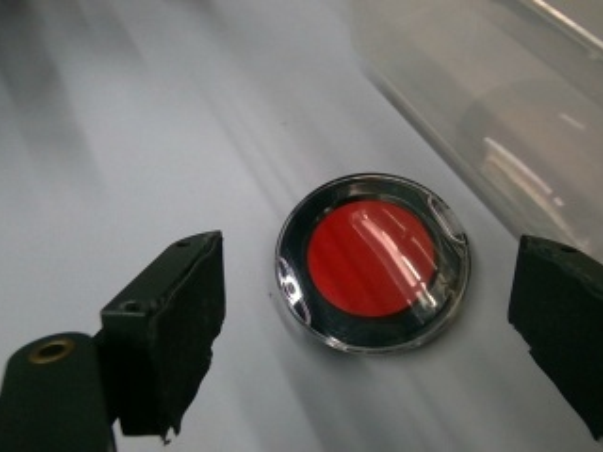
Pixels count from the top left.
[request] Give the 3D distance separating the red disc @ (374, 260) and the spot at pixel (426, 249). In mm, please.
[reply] 17
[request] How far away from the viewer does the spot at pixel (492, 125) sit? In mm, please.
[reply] 157
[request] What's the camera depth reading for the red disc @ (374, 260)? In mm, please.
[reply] 130
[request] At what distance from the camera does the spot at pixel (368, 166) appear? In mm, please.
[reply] 156
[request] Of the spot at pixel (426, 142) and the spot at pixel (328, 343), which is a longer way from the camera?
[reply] spot at pixel (426, 142)
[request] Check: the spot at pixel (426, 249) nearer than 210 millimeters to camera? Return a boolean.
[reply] True
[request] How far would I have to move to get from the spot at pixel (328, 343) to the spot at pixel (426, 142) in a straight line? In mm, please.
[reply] 87
